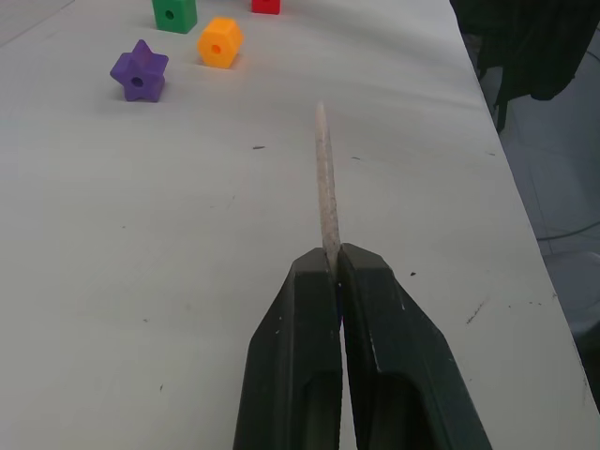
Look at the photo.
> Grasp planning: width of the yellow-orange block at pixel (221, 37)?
About 2.9 centimeters, judging by the image.
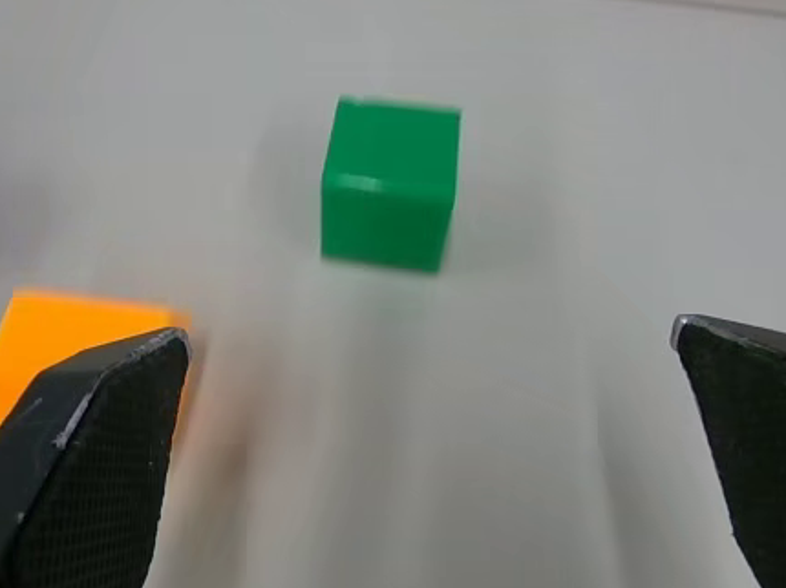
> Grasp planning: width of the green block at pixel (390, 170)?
About 2.7 centimeters, judging by the image.
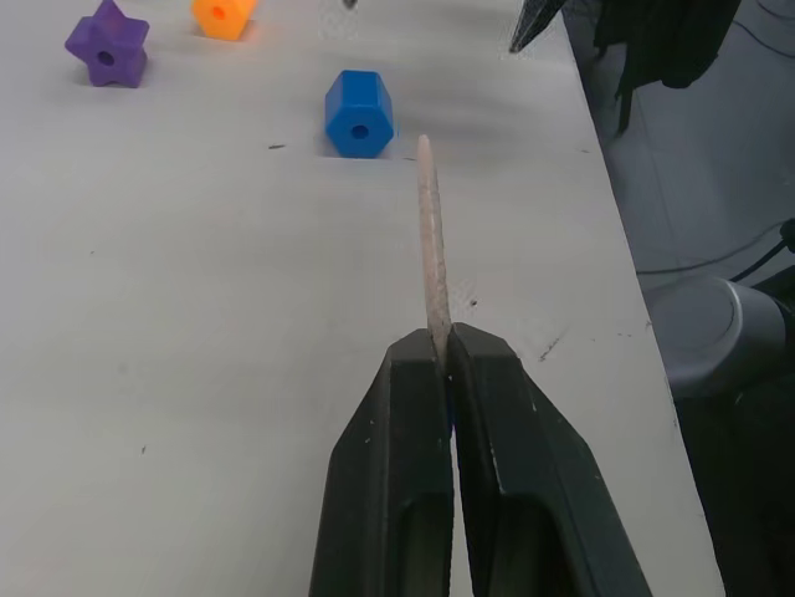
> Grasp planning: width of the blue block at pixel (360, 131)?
About 3.0 centimeters, judging by the image.
